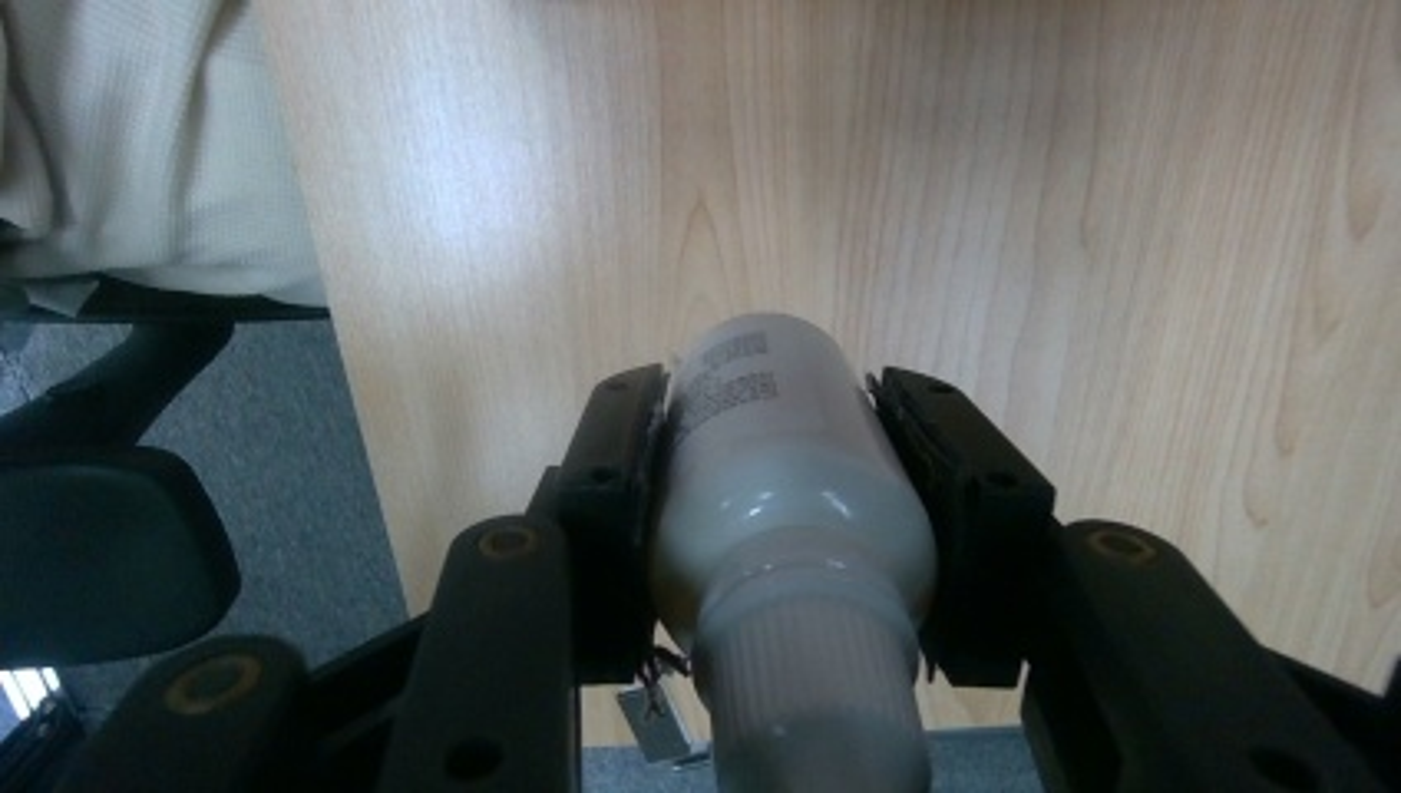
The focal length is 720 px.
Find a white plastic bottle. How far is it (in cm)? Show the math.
Location: (794, 536)
Opposite edges: (652, 553), (933, 553)
Size in pixels = 933 - 652 = 281 px
Real size ≈ 3.0 cm
Distance = focal length × real size / size in pixels = 720 × 3.0 / 281 = 7.7 cm
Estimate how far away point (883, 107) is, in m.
0.22
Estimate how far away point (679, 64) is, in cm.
21.4
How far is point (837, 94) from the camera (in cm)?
21.9
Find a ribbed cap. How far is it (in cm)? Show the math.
Location: (804, 636)
Opposite edges: (698, 682), (913, 677)
Size in pixels = √((913 - 698)² + (682 - 677)²) = 215 px
Real size ≈ 1.9 cm
Distance = focal length × real size / size in pixels = 720 × 1.9 / 215 = 6.4 cm
